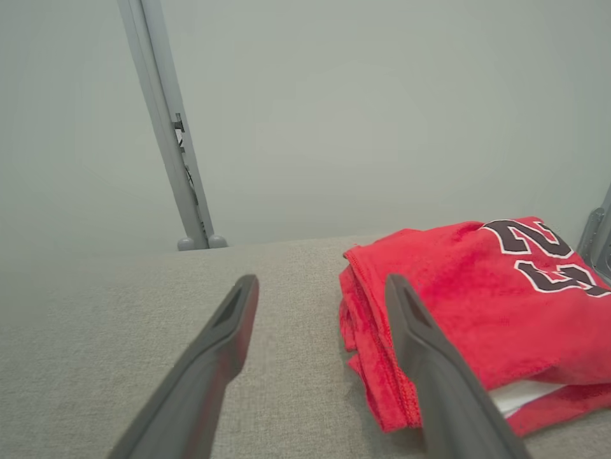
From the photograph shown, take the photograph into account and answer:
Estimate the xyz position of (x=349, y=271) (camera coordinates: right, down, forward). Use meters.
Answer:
(0.034, 0.033, 0.247)

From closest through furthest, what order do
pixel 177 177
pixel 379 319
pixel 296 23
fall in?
pixel 379 319 → pixel 296 23 → pixel 177 177

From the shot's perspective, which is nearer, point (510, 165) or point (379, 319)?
point (379, 319)

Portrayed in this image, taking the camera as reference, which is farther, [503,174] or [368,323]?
[503,174]

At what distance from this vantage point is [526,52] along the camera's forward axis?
0.603 m

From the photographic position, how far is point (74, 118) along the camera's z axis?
0.628 metres

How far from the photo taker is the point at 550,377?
0.154 m

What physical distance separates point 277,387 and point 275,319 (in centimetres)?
6.8

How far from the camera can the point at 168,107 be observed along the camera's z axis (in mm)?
635

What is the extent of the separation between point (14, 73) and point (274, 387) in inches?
29.64

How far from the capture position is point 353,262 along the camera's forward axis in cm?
23.9

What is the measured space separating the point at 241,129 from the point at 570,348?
62.0cm

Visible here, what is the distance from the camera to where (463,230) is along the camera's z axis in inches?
10.10

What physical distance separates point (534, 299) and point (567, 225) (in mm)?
772

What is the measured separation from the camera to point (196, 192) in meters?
0.707

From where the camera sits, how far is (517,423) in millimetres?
154

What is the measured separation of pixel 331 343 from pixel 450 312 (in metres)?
0.092

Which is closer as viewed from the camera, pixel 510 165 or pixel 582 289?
pixel 582 289

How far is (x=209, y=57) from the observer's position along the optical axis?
23.43 inches

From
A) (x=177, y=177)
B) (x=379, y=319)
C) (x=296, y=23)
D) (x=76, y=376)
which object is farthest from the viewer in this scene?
(x=177, y=177)

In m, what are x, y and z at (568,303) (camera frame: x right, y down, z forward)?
(0.163, 0.046, 0.183)

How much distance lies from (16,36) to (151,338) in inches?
25.79

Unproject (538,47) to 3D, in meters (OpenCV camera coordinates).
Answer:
(0.446, -0.349, 0.600)
